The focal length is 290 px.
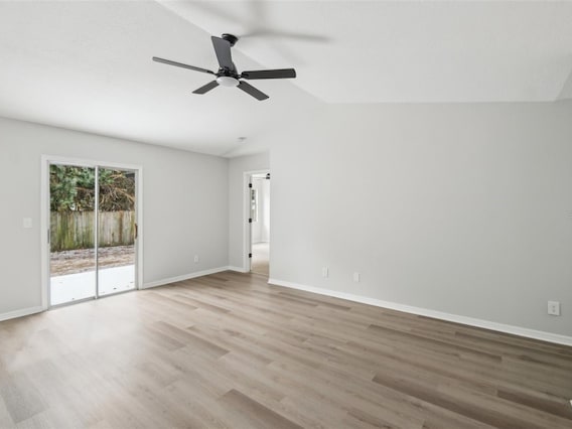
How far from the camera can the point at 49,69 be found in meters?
2.69

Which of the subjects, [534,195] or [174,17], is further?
[534,195]

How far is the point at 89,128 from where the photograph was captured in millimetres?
4092

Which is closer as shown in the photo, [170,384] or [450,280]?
[170,384]

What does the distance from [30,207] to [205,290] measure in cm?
265

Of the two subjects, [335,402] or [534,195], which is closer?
[335,402]

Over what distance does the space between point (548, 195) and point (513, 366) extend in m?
1.78

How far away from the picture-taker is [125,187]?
15.7 feet

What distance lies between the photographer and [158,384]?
225cm

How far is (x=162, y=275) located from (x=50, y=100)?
10.4ft

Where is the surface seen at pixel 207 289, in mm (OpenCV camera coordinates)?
(-1335, 1280, 4895)

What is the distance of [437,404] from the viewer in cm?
206

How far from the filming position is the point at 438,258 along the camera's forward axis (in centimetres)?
368

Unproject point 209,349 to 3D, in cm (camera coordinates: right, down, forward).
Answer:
(-75, 133, 281)

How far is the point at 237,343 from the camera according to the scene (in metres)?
2.94

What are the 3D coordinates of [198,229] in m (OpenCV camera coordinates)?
(-1.78, 0.30, 5.85)

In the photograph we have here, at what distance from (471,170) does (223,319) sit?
11.5 ft

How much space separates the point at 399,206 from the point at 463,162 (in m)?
0.91

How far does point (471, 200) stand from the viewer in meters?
3.46

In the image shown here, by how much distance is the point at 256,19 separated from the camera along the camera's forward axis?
2149 millimetres

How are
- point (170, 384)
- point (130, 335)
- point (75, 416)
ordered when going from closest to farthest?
1. point (75, 416)
2. point (170, 384)
3. point (130, 335)

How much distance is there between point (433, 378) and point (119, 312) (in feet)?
12.2

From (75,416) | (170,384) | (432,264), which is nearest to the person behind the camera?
(75,416)
